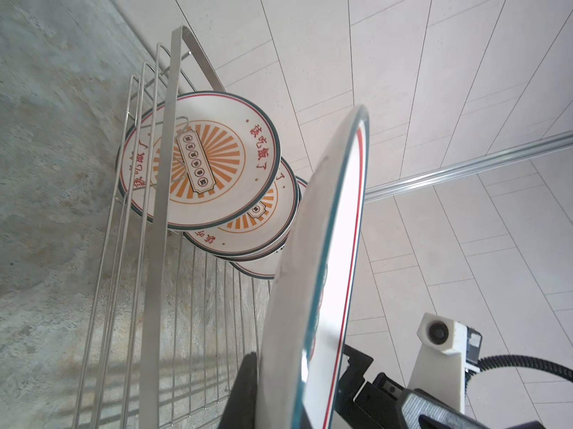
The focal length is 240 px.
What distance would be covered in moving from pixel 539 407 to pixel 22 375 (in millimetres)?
956

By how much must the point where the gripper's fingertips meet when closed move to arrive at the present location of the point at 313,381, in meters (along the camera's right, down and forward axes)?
(0.026, 0.031, 0.041)

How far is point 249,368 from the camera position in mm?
77

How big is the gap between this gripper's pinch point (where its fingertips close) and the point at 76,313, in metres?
0.193

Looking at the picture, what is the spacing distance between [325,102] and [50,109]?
0.504 meters

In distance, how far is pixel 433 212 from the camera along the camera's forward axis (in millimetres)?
827

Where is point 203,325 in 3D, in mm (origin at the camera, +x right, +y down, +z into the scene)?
(-128, 158, 345)

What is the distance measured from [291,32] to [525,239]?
0.797 metres

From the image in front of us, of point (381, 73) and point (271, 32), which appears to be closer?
point (271, 32)

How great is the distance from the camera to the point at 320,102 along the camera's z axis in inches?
22.69

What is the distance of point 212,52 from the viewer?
447mm

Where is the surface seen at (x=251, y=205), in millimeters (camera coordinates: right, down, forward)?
(-36, -7, 236)

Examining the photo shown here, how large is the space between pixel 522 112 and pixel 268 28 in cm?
68.6

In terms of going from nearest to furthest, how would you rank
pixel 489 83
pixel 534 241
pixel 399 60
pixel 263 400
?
pixel 263 400 < pixel 399 60 < pixel 489 83 < pixel 534 241

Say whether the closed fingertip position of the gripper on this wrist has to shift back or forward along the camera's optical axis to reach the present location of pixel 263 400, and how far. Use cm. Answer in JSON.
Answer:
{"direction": "back", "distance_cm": 2.9}

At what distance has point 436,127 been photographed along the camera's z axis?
696 millimetres

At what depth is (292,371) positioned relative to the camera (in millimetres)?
61

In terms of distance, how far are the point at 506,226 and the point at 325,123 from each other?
23.58 inches

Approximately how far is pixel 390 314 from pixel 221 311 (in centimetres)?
54.8

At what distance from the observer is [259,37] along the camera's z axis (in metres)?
0.445

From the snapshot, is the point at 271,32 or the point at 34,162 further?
the point at 271,32

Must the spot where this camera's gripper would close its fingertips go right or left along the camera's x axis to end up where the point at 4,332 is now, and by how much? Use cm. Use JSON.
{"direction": "left", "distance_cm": 17.8}

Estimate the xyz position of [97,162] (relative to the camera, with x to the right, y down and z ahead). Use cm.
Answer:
(-20.3, -5.2, 23.9)

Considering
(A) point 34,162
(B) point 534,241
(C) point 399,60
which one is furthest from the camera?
(B) point 534,241

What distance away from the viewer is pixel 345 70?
525 millimetres

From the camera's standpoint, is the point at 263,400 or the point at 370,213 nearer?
the point at 263,400

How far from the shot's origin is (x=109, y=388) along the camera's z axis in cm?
19.1
